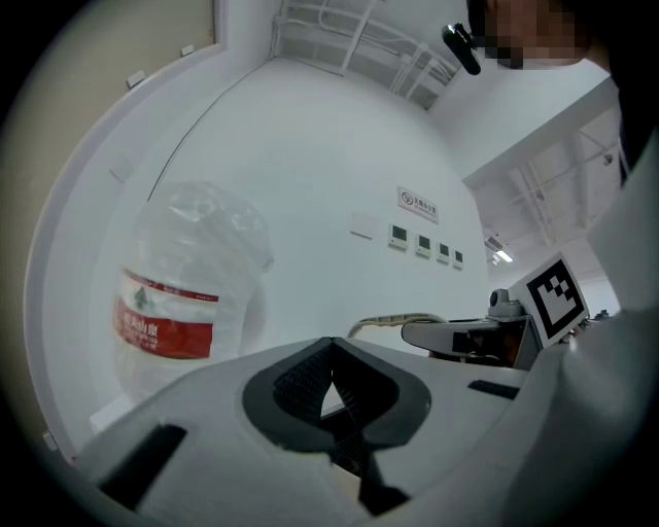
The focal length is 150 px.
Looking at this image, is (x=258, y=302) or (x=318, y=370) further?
(x=258, y=302)

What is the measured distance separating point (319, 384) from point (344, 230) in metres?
0.47

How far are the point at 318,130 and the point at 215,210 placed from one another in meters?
0.69

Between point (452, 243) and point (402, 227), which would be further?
point (452, 243)

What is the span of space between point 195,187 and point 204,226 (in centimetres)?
6.5

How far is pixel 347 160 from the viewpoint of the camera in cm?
58.7

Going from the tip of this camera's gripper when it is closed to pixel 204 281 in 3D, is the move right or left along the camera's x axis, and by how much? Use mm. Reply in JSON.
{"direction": "left", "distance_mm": 182}

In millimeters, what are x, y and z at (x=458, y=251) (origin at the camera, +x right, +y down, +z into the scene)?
(664, -56, 664)

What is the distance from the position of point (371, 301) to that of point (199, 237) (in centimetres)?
47.1

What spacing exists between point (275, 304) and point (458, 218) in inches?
40.46

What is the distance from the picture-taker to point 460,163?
899 millimetres

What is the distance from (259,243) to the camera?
23.2 centimetres

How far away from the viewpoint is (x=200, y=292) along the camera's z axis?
0.576 feet

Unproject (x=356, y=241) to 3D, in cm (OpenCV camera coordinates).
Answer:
(9.2, -7.1, 51.6)

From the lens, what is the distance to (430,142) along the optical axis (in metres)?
0.88

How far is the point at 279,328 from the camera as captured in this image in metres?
0.40

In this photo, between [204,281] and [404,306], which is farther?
[404,306]

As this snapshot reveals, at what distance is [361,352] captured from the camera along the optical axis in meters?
0.08

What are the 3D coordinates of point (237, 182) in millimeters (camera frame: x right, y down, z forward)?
(-311, -270, 445)

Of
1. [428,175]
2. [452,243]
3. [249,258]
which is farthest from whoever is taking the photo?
[428,175]

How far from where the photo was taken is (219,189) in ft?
0.63

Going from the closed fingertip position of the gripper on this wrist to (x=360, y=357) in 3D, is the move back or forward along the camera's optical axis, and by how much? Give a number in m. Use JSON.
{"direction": "back", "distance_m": 0.032}

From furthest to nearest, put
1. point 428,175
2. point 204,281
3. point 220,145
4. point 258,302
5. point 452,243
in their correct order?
1. point 428,175
2. point 452,243
3. point 220,145
4. point 258,302
5. point 204,281

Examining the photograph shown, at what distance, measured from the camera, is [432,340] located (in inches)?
5.68

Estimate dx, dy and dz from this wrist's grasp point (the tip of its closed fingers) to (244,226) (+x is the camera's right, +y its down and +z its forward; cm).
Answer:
(-13.3, -10.6, 9.9)

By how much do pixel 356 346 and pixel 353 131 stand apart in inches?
36.35

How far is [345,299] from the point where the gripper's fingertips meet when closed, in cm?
36.4
